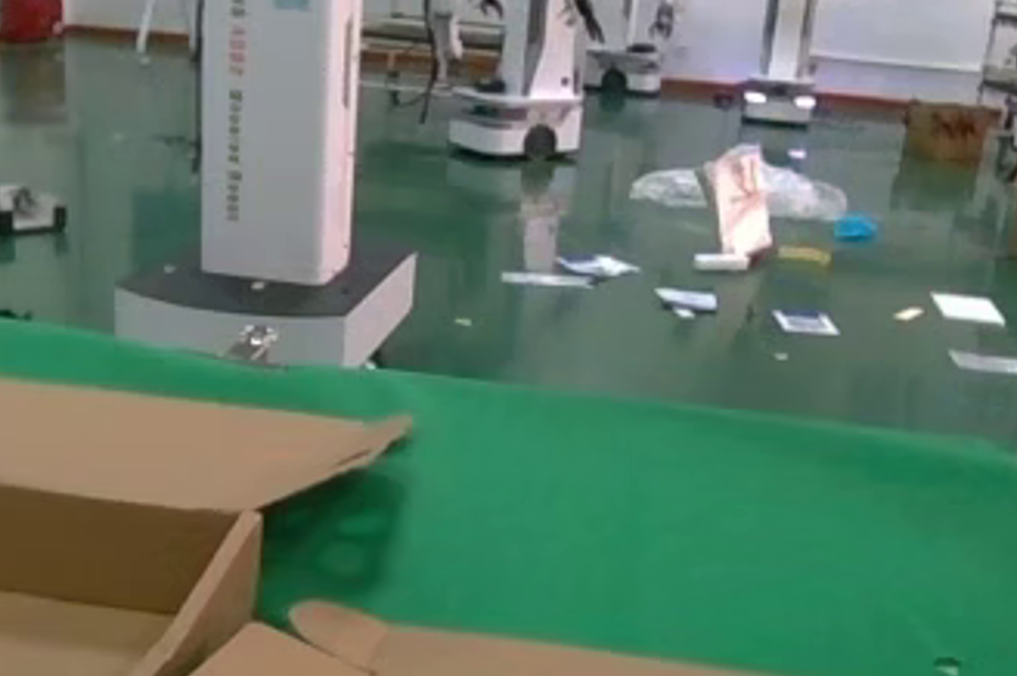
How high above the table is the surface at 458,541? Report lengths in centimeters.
Its height is 0.0 centimetres.
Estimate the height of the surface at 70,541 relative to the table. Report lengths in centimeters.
Its height is 2.7 centimetres.
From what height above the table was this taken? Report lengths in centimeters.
The camera is at 28.5 centimetres.
